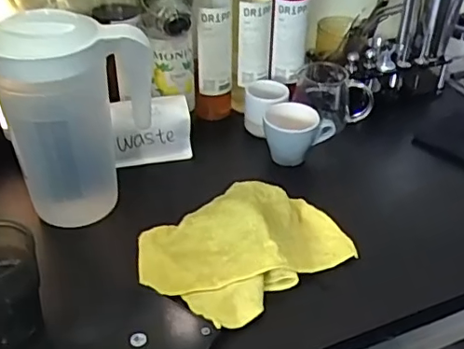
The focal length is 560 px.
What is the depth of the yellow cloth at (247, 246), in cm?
65.6
